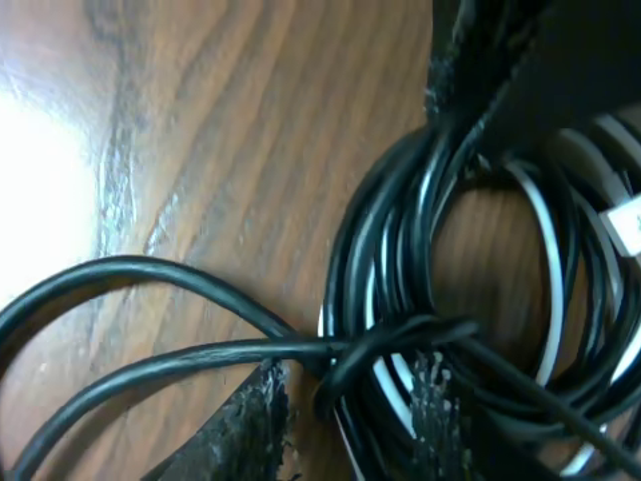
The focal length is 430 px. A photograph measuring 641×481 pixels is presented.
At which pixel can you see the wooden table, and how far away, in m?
(253, 120), 0.117 m

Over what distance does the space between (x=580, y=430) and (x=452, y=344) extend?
0.153 ft

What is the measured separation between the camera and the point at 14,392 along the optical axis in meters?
0.10

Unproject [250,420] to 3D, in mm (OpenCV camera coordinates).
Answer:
(-12, 31, 76)

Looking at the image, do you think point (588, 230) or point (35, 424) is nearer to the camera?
point (35, 424)

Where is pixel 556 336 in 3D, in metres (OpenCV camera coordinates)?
(0.070, 0.028, 0.125)

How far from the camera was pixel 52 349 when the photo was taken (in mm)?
103

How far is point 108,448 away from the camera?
104mm

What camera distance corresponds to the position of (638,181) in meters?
0.11

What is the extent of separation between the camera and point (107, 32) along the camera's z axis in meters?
0.11

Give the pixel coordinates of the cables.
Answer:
(378, 229)

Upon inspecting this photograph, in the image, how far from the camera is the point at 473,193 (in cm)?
13.0

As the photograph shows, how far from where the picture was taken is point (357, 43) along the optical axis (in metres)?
0.12

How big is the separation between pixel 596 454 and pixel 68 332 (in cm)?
15.5

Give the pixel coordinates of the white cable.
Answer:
(557, 279)

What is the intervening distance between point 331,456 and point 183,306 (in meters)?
0.06

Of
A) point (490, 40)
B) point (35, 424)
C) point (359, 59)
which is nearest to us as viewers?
point (490, 40)

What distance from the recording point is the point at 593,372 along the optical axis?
4.78 inches

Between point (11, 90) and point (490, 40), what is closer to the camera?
point (490, 40)

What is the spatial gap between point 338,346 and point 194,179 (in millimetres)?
56
